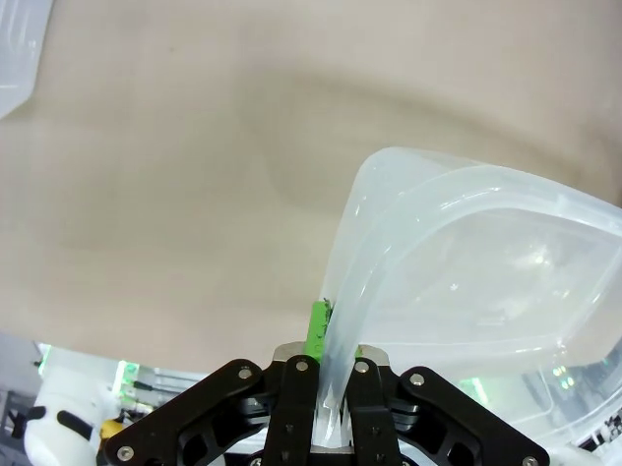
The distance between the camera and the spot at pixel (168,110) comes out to 9.7 inches.
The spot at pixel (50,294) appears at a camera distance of 12.1 inches.
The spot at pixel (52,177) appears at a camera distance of 9.9 inches.
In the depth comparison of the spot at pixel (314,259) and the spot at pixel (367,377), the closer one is the spot at pixel (367,377).
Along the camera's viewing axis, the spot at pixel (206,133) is 10.2 inches out.
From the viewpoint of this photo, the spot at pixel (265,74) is 9.6 inches away.
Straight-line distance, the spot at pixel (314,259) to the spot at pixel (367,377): 8.6 inches.
